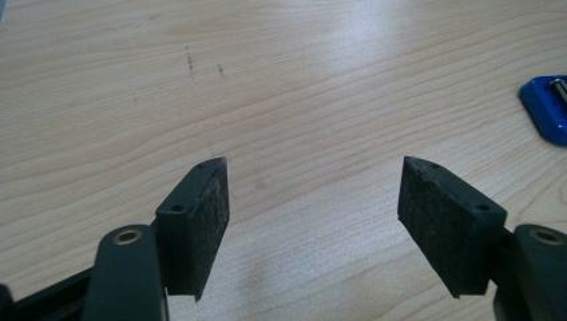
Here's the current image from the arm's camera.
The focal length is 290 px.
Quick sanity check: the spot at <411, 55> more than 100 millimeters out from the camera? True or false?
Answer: true
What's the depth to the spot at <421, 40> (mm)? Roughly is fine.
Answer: 224
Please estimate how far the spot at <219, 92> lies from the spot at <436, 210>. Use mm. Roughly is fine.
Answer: 161
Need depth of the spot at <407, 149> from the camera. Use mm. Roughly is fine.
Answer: 172
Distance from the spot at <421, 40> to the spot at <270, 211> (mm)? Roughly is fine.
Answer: 180
